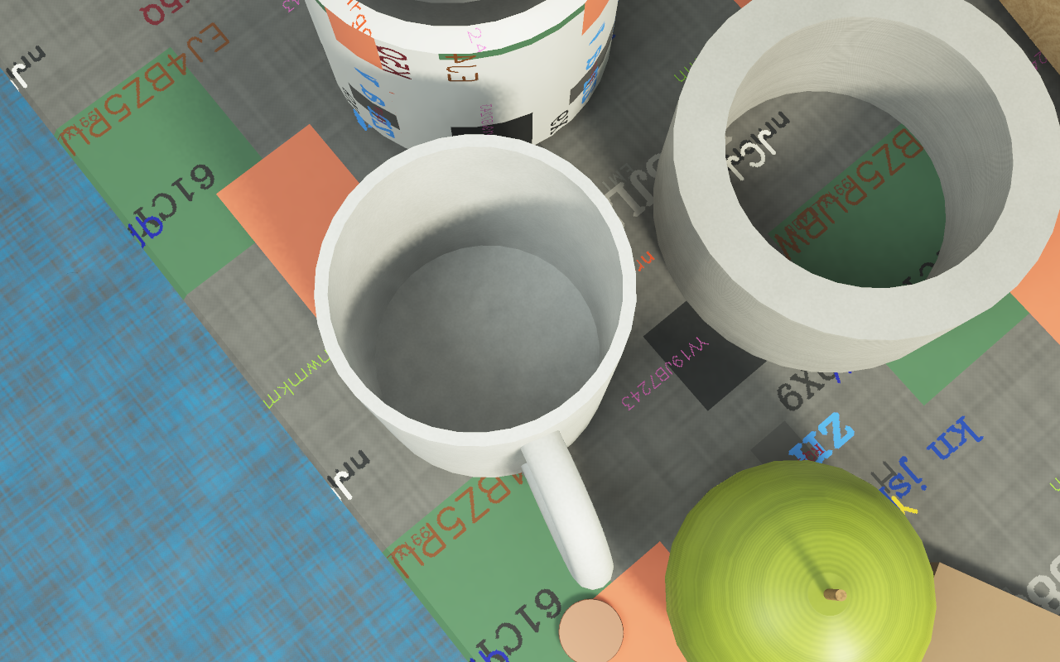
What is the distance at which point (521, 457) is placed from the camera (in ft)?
0.915

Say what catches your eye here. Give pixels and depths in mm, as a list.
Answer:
- coin (590, 631): 312 mm

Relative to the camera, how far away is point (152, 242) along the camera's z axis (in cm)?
33.7

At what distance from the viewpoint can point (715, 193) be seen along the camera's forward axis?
11.44 inches

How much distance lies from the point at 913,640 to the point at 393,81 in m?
0.189

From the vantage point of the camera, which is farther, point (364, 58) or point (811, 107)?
point (811, 107)

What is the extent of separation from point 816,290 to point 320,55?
0.172 m

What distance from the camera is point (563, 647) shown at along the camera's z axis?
0.311 m

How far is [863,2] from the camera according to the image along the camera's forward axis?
0.302 meters

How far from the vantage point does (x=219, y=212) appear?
1.112 feet

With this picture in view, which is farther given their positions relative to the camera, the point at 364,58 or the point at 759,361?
the point at 759,361

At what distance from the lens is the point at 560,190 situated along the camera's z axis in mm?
266

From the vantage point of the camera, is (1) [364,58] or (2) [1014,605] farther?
(2) [1014,605]

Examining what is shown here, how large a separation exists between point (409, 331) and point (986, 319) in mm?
172

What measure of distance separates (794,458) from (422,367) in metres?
0.112

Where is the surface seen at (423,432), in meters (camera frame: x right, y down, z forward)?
(-0.023, 0.022, 0.241)

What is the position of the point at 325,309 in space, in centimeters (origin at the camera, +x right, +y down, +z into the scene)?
(-4.5, -0.5, 24.7)

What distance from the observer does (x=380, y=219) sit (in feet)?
0.895
